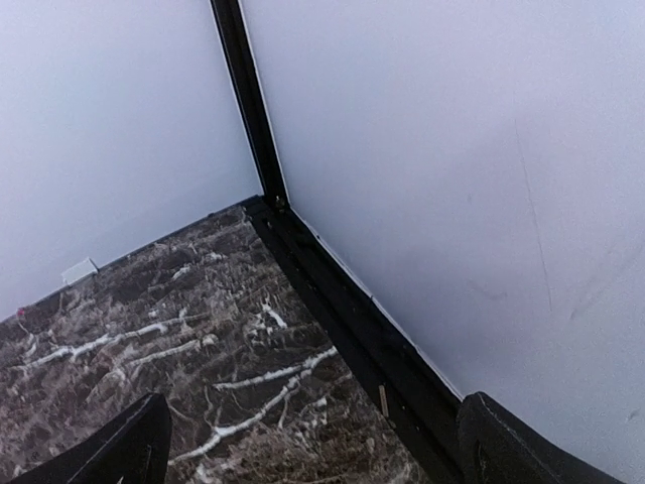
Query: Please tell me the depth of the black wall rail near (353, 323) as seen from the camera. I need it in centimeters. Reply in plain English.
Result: Roughly 33.5 cm.
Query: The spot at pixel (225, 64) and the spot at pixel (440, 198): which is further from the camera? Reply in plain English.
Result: The spot at pixel (225, 64) is the more distant one.
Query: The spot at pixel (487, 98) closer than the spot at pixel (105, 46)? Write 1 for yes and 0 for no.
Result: 1
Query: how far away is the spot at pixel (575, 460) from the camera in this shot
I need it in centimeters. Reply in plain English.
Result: The spot at pixel (575, 460) sits about 5.0 cm away.
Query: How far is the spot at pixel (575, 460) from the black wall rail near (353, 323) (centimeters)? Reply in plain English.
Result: Around 28.8 cm.
